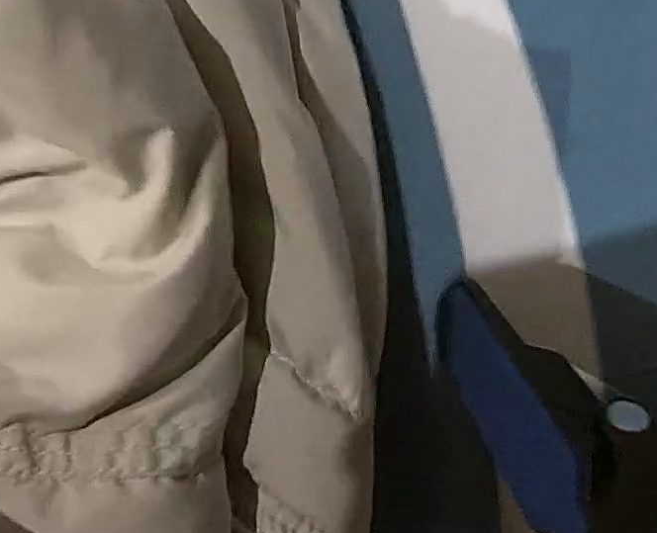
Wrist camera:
Is the surface at (247, 156) or is the surface at (129, 312) the farther one from the camera? The surface at (247, 156).
Tell me the distance between the camera and the surface at (629, 415). Give it in cm. 8.2 cm.
The surface at (13, 229) and the surface at (580, 349): how much farther off is the second one in cm? 3.6 cm.
How far back from the lens is the surface at (211, 183) in cm? 10.0 cm.
How distant is the surface at (629, 415) from the surface at (247, 156) in cm? 8.3 cm.
